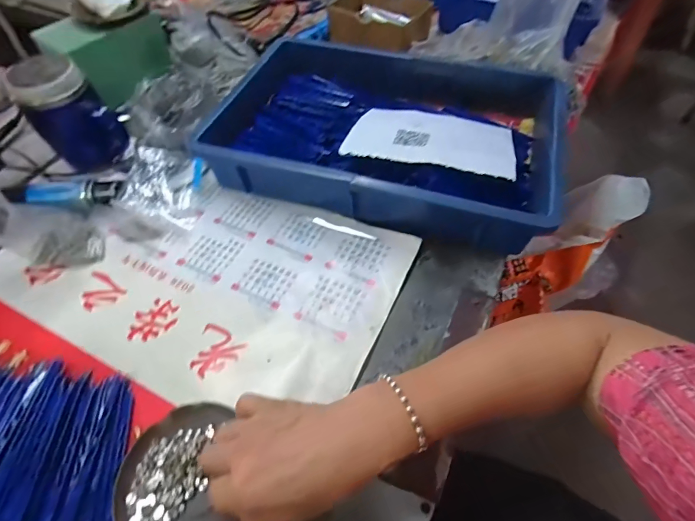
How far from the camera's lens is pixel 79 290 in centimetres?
42.2

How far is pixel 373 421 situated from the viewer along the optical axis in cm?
24.1

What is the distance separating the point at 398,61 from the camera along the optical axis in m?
0.55

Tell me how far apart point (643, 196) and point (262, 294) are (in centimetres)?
64.8

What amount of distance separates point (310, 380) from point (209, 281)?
6.71 inches

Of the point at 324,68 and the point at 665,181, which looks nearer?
the point at 324,68

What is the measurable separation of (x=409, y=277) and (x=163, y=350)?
27.1cm

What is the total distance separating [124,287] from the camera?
424mm

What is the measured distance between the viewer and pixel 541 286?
2.314 ft

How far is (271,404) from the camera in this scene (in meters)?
0.29

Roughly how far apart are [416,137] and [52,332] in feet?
1.58

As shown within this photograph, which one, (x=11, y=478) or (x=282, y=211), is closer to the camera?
(x=11, y=478)

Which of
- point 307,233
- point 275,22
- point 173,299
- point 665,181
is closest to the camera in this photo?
point 173,299

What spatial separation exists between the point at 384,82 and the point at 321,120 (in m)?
0.13

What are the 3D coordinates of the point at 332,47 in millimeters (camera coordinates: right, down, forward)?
(-23, -323, 560)

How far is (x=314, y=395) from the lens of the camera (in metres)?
0.34

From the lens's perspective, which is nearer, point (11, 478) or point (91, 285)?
point (11, 478)

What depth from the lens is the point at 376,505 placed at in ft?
0.95

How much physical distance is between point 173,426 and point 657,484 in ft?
1.14

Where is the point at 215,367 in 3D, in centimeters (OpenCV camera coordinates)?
(-13.1, 10.6, 36.7)

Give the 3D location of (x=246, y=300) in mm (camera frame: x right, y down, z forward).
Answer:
(-112, 44, 409)

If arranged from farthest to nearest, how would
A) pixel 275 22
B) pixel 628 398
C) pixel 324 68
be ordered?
pixel 275 22 > pixel 324 68 > pixel 628 398

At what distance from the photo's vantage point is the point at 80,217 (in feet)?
1.45
